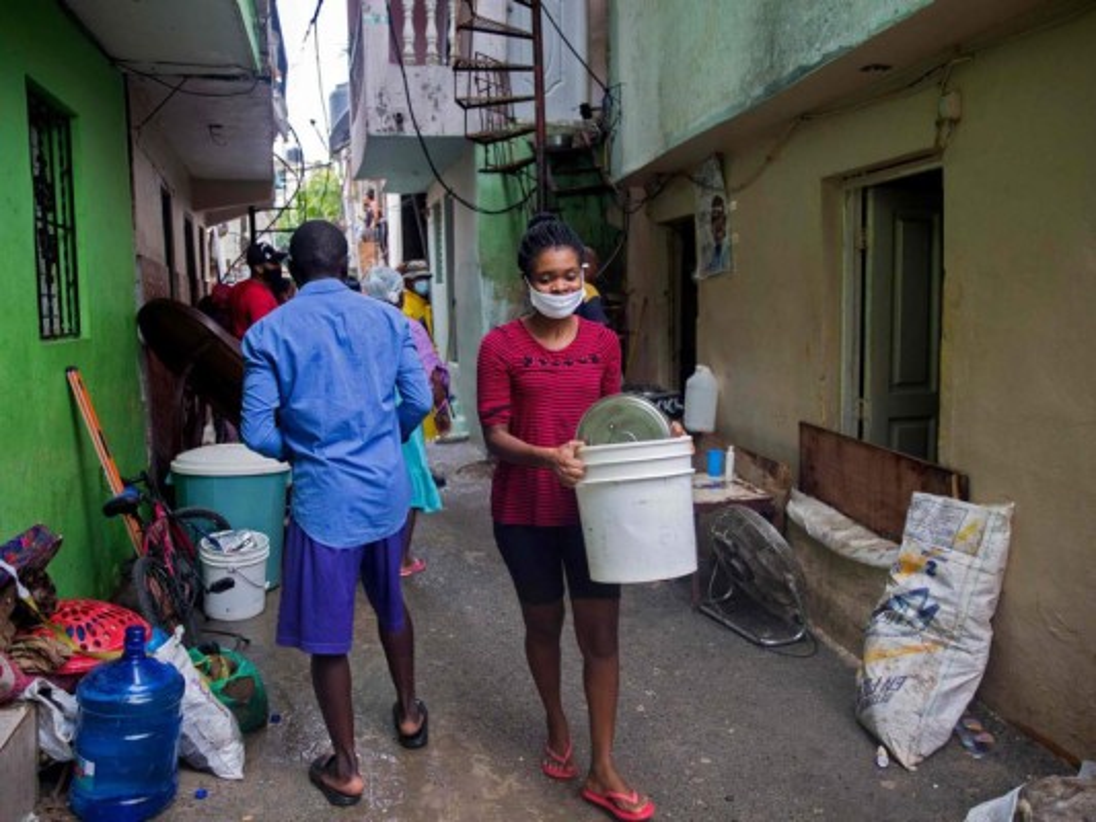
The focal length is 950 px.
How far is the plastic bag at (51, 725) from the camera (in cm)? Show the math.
Endpoints: (36, 677), (69, 761)
Real size ~ 28.1 cm
Size in pixels = sqrt((69 - 36)**2 + (761 - 677)**2) = 90 px
Distance from the camera = focal length * real size / size in pixels = 950 * 28.1 / 90 = 296.6 cm
